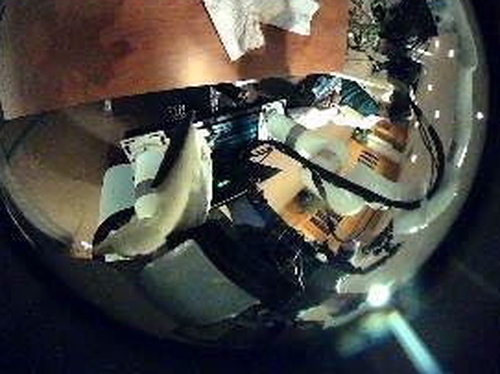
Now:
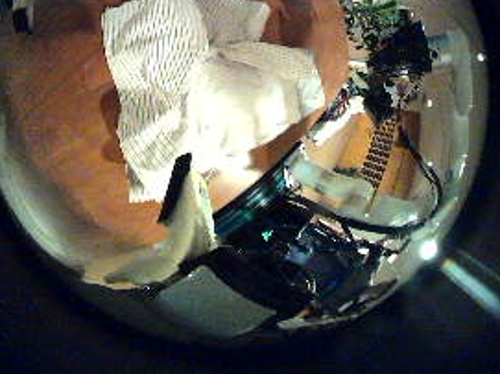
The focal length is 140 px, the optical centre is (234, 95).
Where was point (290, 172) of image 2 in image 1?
[265, 118]
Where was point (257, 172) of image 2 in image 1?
[238, 71]
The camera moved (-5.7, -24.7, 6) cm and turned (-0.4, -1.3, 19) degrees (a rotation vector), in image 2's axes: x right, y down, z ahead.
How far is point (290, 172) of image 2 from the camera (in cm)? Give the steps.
Match in image 1: (265, 118)
Lens distortion: too large to triangulate
Depth ~ 47.4 cm
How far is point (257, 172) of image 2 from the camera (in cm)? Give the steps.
Match in image 1: (238, 71)
Lens distortion: too large to triangulate
Depth ~ 30.2 cm
